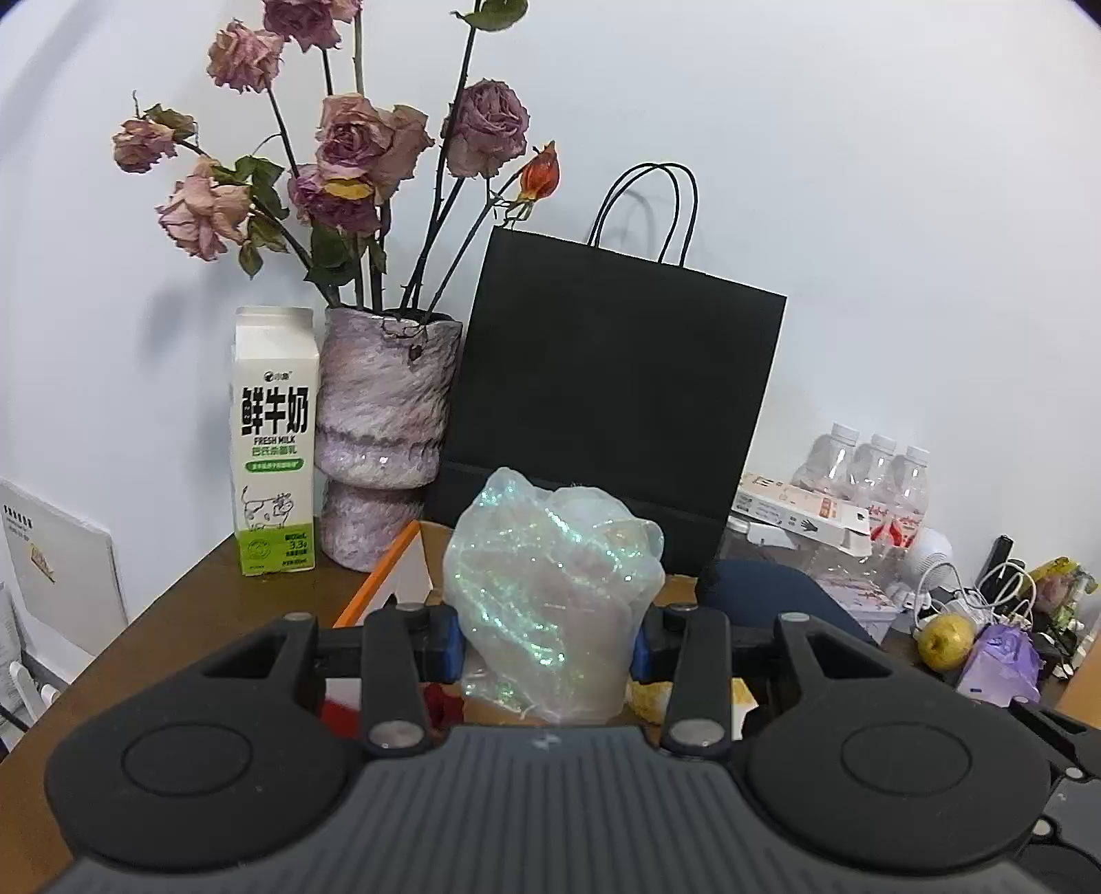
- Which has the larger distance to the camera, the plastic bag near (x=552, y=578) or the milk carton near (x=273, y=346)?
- The milk carton
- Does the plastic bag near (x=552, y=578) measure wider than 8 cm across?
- No
